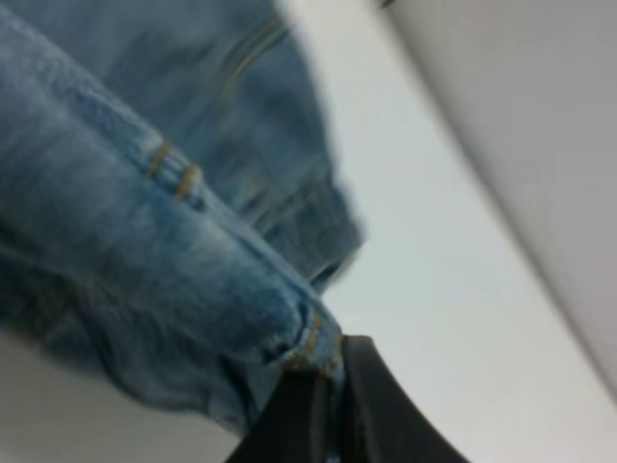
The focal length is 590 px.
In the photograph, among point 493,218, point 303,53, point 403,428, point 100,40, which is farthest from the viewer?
point 493,218

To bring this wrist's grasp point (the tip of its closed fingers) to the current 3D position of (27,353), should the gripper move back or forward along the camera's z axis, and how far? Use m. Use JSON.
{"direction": "forward", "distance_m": 0.118}

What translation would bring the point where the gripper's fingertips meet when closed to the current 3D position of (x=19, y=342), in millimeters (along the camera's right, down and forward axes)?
(-117, 14, 115)

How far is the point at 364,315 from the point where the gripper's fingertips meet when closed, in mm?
230

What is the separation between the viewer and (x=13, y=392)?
235 mm

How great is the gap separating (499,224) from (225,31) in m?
0.247

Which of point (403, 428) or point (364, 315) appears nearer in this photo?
point (403, 428)

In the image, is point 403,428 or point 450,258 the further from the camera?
point 450,258

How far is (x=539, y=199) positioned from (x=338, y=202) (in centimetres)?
16.0

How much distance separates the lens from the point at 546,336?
45.0cm

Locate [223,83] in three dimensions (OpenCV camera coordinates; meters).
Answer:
(-0.044, -0.075, 0.298)

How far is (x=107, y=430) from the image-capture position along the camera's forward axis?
0.253m

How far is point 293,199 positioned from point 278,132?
37mm

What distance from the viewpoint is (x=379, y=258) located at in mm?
361

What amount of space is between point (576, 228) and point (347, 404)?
349 millimetres

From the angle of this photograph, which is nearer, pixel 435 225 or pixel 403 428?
pixel 403 428

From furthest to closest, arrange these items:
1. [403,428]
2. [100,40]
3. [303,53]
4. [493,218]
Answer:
[493,218], [303,53], [100,40], [403,428]

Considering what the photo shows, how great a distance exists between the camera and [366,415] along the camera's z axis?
0.294ft

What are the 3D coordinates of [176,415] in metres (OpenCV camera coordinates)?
(-0.061, 0.083, 0.270)

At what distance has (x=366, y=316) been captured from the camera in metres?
0.348

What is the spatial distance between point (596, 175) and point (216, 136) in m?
0.238

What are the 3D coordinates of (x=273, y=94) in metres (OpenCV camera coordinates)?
(-0.020, -0.075, 0.319)

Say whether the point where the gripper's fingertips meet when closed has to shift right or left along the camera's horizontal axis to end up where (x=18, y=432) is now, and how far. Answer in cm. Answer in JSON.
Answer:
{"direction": "left", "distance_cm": 11.7}

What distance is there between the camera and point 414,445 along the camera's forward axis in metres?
0.080

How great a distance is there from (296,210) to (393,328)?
0.102 meters

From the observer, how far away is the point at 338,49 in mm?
363

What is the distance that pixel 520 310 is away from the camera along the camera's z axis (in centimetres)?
43.6
